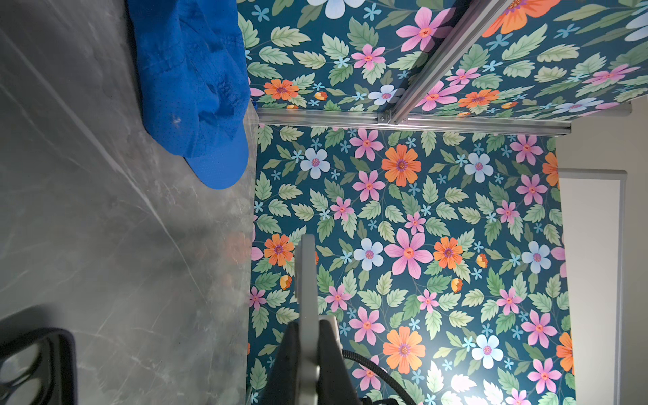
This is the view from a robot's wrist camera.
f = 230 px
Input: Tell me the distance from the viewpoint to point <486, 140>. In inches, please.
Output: 27.3 inches
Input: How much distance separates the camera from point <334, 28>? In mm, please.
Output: 382 millimeters
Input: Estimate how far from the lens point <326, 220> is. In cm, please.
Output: 67.4 centimeters
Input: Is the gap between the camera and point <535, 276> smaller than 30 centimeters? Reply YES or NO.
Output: NO
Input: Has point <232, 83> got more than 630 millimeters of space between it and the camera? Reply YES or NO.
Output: NO
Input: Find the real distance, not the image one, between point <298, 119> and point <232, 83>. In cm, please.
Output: 39.1 centimeters
